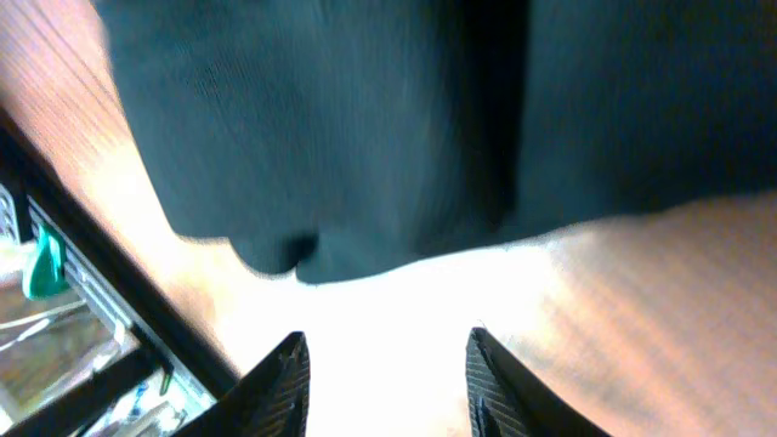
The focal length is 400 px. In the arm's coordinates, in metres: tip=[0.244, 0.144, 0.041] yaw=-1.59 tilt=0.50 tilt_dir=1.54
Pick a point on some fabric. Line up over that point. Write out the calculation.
Fabric: at (306, 169)
Spot straight below the gripper: (461, 257)
Offset right in the picture ≈ -0.039 m
Offset up in the picture ≈ 0.035 m
Picture right, in the arm's axes = (cos(yaw), sin(yaw)) = (cos(-1.59), sin(-1.59)) = (-0.019, -1.000)
Picture up, in the arm's axes = (-sin(yaw), cos(yaw)) = (1.000, -0.019)
Move = offset right × picture right + offset up × picture up = -0.039 × (-0.019, -1.000) + 0.035 × (1.000, -0.019) = (0.036, 0.038) m
Target = tip + move = (0.244, 0.144) + (0.036, 0.038) = (0.280, 0.182) m
Length of the move = √(0.036² + 0.038²) = 0.052 m
Lined up already (within 0.02 m)? 0.052 ≥ 0.02, so no
